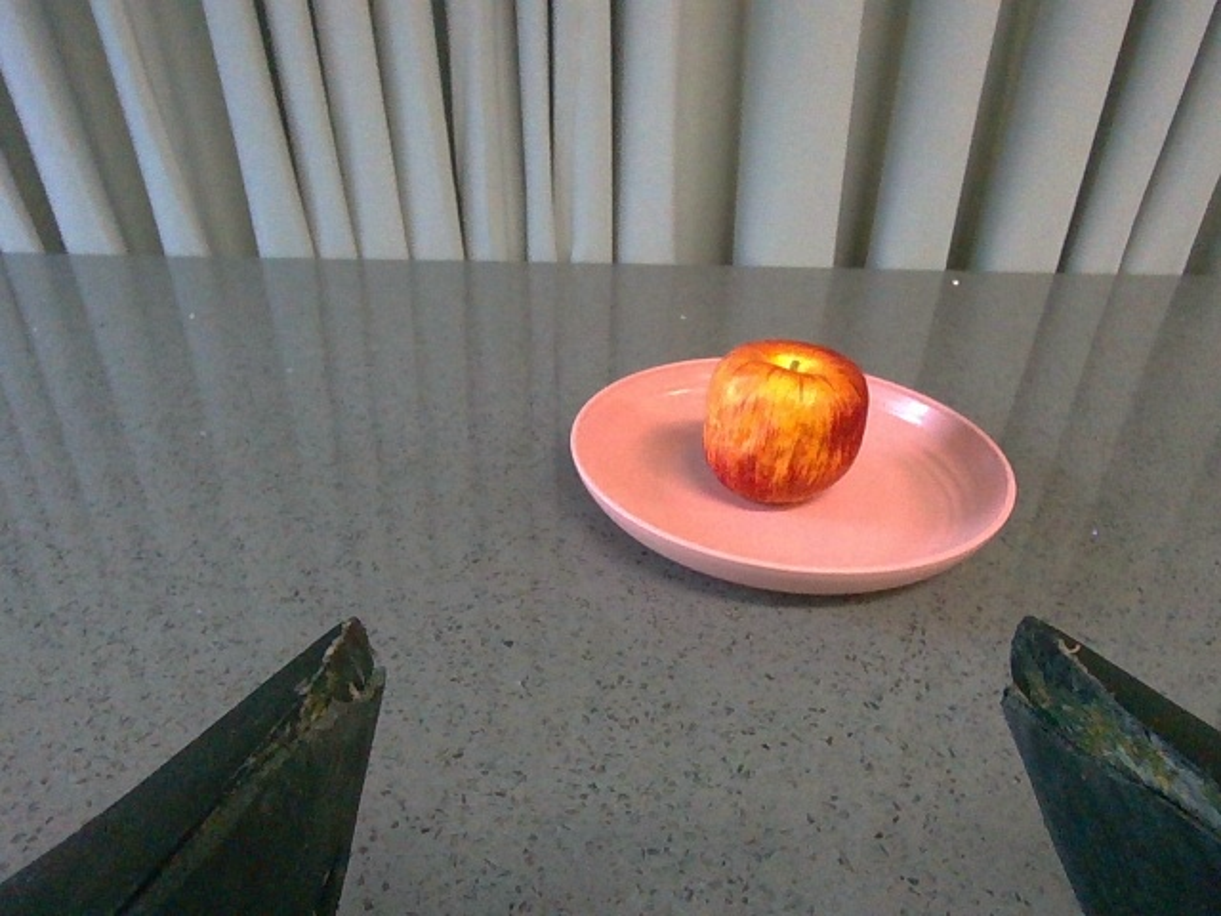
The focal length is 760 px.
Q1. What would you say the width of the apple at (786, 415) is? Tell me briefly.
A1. Somewhere near 0.07 metres.

